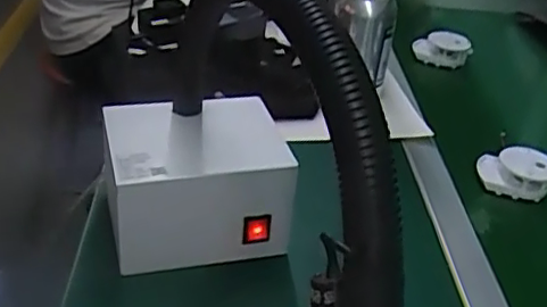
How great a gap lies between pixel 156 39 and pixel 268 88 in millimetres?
209

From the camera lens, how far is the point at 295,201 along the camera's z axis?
596 millimetres

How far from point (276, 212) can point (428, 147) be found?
29.5 centimetres

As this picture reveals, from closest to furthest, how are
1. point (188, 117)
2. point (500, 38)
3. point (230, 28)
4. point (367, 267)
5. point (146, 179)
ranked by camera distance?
point (367, 267)
point (146, 179)
point (188, 117)
point (230, 28)
point (500, 38)

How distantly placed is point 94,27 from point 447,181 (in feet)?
2.661

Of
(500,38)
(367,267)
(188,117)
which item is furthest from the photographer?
(500,38)

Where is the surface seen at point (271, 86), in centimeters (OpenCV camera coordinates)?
(-0.3, -8.6, 86.7)

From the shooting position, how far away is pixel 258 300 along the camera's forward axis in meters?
0.588

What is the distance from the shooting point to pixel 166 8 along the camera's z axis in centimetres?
97.3

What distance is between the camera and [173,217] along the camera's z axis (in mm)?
574

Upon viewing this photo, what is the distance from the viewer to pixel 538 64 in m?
1.326

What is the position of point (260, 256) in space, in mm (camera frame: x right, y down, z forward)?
(-12, 95, 620)

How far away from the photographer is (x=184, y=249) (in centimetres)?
59.4

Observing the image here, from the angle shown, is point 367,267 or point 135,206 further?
point 135,206

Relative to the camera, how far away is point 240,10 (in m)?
1.002

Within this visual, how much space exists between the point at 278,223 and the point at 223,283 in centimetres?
7.3

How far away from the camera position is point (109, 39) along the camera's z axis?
128.6 cm

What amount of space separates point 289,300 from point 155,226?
133 millimetres

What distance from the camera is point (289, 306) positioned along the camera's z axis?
1.902 ft

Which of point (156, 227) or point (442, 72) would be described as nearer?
point (156, 227)

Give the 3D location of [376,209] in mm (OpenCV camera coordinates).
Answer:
(49, 27, 319)

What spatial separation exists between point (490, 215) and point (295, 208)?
0.711 m
